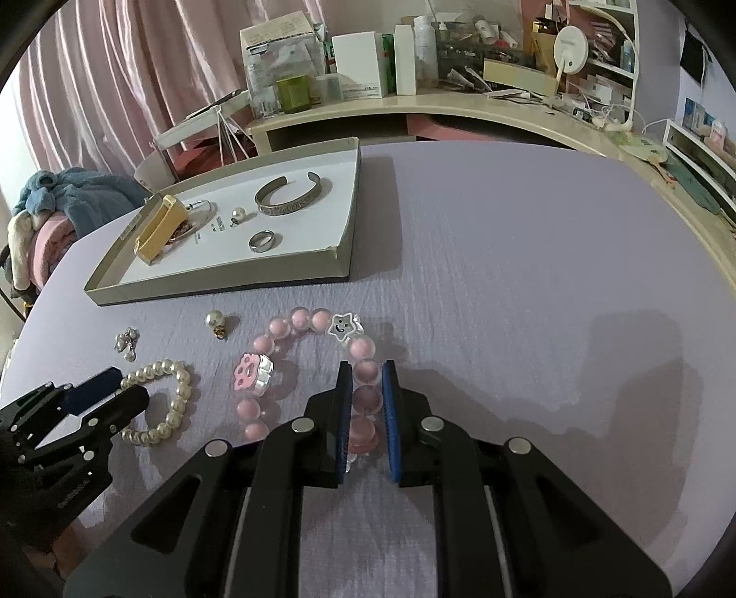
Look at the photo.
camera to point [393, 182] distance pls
About 247 millimeters.
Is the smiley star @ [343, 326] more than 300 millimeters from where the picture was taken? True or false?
False.
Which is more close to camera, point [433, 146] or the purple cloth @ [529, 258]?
The purple cloth @ [529, 258].
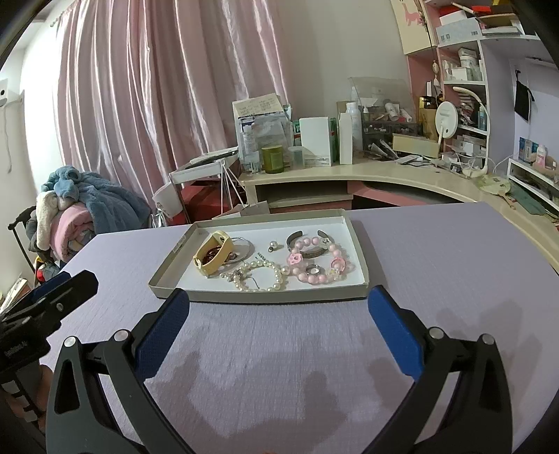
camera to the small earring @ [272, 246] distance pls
About 348 millimeters.
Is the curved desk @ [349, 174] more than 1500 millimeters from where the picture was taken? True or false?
False.
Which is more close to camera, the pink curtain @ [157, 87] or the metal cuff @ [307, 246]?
The metal cuff.
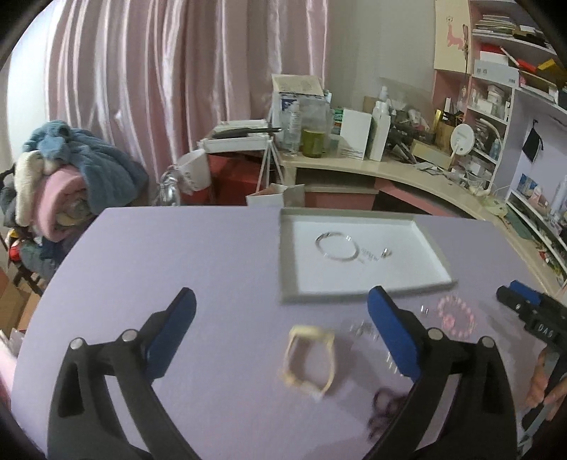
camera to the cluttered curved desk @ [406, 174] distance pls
About 731 millimeters.
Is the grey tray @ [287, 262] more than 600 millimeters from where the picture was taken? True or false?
False.
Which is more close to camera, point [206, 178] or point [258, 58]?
Point [206, 178].
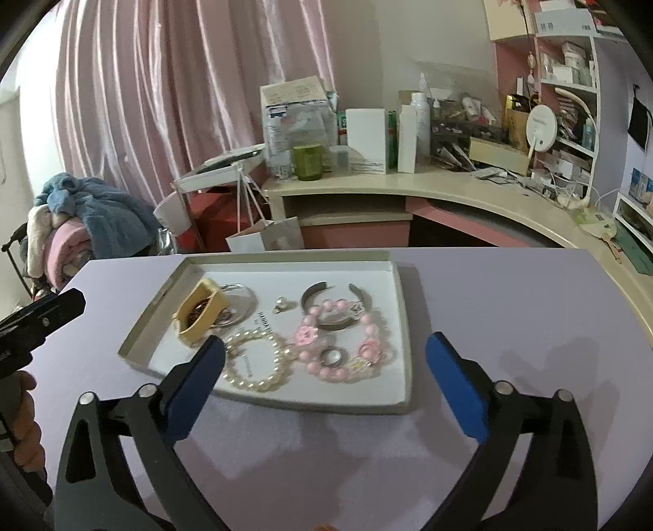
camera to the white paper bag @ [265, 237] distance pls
About 613 millimeters.
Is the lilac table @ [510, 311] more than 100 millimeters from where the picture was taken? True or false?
True.
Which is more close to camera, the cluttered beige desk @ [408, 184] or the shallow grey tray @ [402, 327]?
The shallow grey tray.
